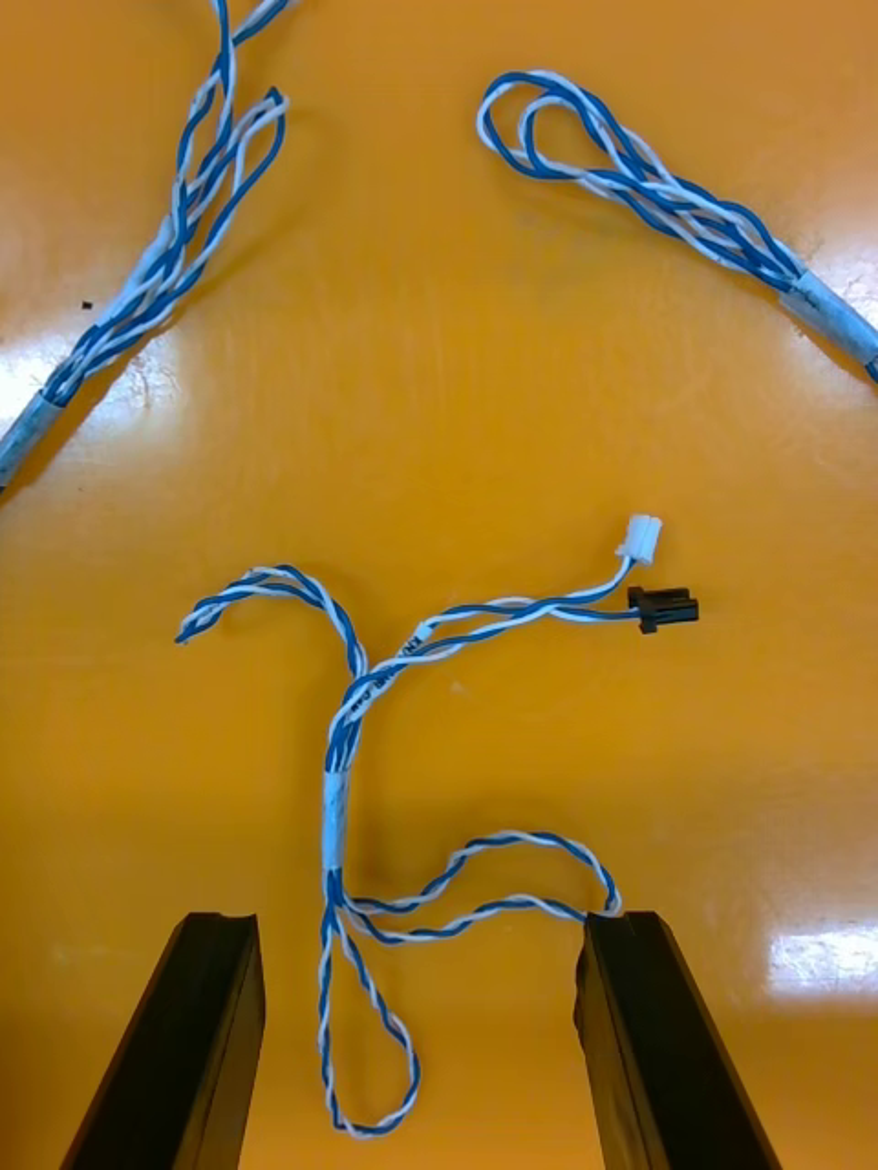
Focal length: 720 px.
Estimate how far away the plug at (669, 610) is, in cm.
13.2
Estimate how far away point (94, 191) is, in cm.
12.5
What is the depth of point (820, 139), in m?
0.118
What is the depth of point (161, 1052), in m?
0.080
